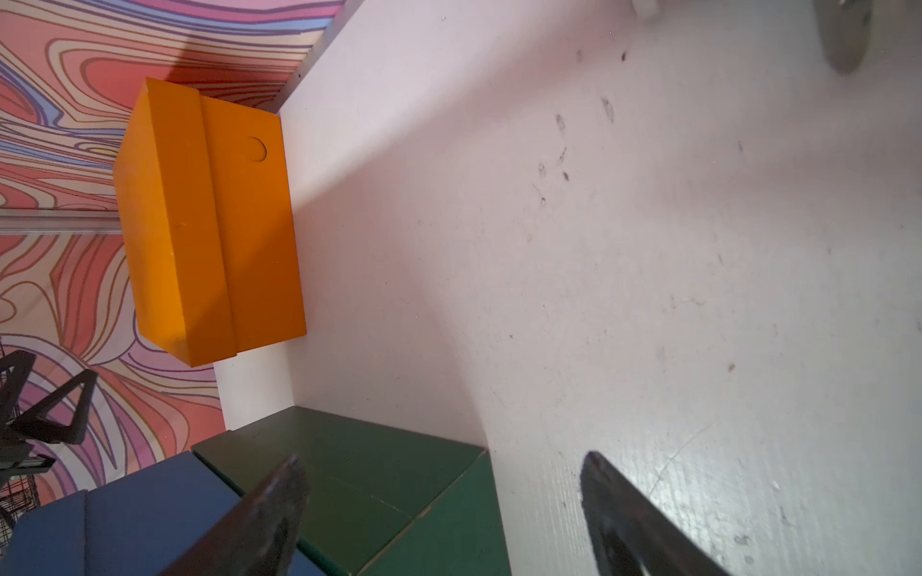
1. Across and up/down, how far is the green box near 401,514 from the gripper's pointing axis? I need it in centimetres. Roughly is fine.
3 cm to the left, 10 cm down
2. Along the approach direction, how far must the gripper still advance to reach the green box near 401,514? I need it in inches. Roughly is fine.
2 in
